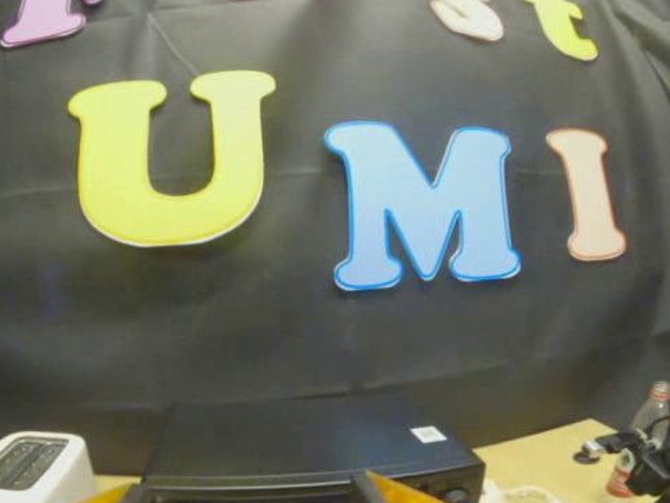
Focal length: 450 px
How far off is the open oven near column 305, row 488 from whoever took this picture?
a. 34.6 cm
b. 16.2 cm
a. 34.6 cm
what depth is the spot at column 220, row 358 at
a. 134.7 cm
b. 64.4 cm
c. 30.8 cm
b. 64.4 cm
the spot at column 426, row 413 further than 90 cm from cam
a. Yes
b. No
b. No
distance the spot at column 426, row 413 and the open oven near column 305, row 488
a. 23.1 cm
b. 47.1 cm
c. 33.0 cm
a. 23.1 cm
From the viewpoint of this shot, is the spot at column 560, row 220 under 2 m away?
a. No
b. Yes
b. Yes
